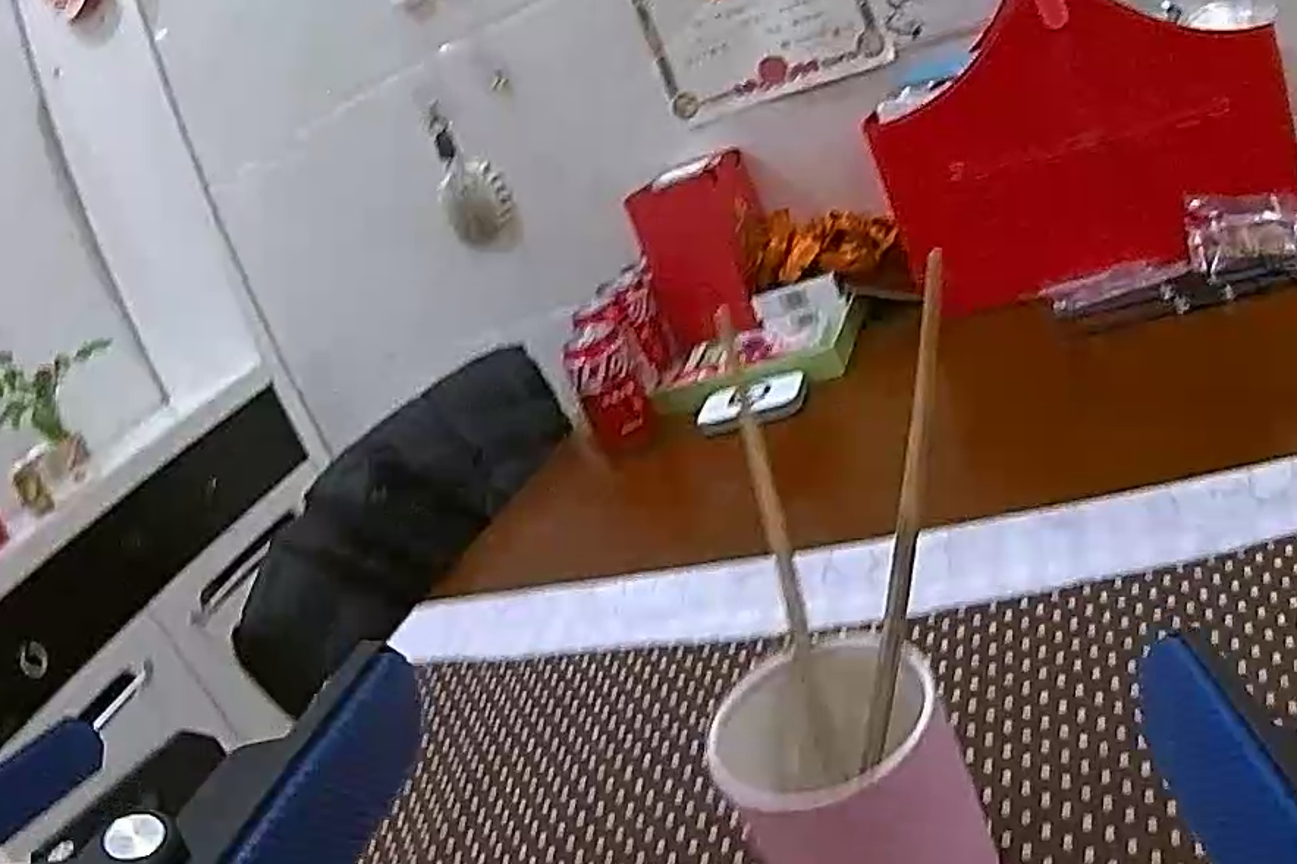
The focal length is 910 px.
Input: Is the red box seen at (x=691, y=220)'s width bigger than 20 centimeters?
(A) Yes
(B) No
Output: (B) No
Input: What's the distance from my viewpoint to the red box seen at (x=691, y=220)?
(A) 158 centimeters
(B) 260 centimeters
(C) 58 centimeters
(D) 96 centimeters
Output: (D) 96 centimeters
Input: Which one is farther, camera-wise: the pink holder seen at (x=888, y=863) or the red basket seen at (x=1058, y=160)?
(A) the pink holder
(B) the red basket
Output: (B) the red basket
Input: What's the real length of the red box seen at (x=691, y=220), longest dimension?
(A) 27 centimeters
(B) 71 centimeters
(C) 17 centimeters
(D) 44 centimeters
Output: (C) 17 centimeters
